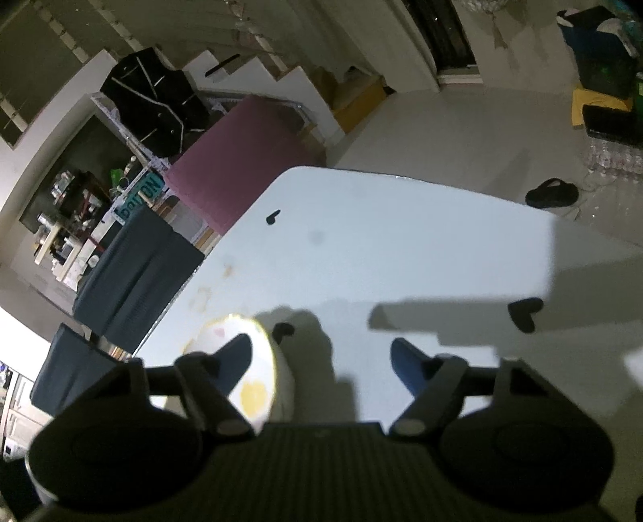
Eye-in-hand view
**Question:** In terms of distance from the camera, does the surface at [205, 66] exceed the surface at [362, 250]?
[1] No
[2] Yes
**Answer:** [2] Yes

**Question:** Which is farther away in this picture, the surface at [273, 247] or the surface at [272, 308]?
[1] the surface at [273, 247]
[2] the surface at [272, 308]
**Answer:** [1] the surface at [273, 247]

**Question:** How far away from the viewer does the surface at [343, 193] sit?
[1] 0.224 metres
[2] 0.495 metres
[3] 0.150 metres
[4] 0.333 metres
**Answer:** [4] 0.333 metres

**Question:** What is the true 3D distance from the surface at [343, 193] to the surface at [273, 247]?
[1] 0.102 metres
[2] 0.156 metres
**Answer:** [1] 0.102 metres

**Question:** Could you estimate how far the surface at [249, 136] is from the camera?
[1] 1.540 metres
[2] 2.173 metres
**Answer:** [1] 1.540 metres

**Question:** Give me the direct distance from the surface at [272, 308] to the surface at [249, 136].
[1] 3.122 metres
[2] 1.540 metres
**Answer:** [2] 1.540 metres

